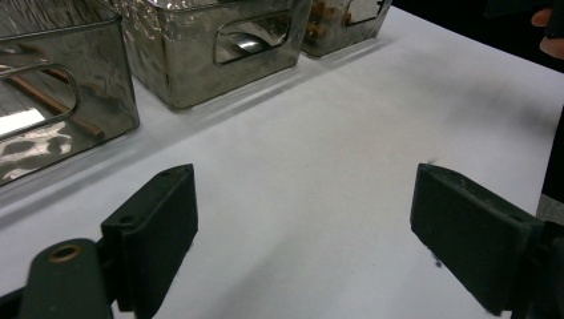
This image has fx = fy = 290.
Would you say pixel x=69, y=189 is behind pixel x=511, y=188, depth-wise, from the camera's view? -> No
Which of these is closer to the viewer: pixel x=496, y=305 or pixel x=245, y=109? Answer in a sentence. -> Pixel x=496, y=305 is nearer the lens.
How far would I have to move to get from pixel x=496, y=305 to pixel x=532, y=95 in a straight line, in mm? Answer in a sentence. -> I get 423 millimetres.
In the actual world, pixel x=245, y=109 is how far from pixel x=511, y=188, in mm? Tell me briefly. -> Just about 226 millimetres.
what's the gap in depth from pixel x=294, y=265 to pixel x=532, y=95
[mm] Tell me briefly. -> Around 215 millimetres deeper.
